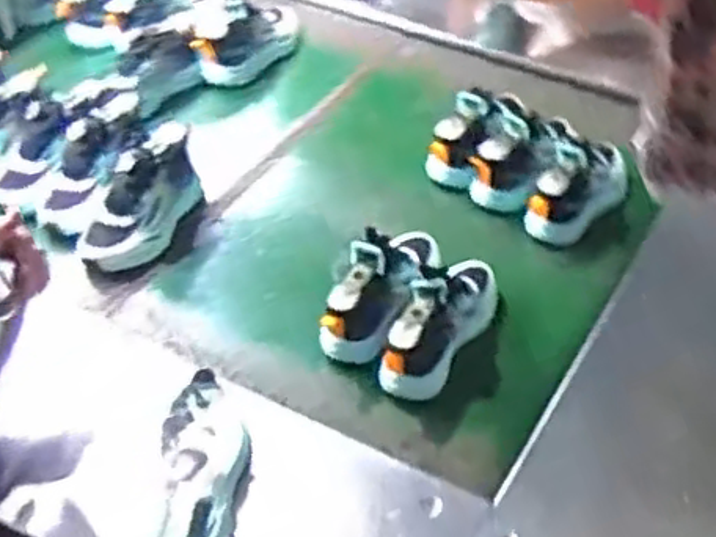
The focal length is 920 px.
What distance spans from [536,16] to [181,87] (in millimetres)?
689

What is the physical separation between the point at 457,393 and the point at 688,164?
1.778 ft

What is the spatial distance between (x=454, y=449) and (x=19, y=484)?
0.450 metres

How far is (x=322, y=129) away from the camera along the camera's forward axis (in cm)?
148.6

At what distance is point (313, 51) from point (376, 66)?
0.112 m

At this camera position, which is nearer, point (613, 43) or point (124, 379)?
point (124, 379)

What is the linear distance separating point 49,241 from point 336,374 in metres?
0.445

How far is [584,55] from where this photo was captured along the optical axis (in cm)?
161.9

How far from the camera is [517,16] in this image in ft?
5.614

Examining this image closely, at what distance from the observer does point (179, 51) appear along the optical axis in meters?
1.558

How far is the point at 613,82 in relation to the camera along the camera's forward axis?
153.0 cm

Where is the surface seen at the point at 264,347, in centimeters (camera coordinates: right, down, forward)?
(-10.8, 9.7, 117.1)

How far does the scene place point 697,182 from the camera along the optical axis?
1.991ft

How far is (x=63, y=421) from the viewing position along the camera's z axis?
1112 mm

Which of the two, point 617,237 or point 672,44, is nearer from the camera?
point 672,44

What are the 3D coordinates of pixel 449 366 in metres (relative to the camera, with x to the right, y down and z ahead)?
(0.112, 0.116, 1.086)

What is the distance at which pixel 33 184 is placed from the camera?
1.346 m

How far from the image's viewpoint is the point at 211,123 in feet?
4.898

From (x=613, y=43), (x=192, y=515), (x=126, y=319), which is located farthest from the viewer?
(x=613, y=43)

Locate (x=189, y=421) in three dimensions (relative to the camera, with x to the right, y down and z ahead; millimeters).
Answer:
(-171, 162, 1023)

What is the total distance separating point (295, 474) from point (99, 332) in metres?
0.359

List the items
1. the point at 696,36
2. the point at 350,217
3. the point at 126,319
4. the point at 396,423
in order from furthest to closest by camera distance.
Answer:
the point at 350,217, the point at 126,319, the point at 396,423, the point at 696,36

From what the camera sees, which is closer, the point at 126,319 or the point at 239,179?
the point at 126,319
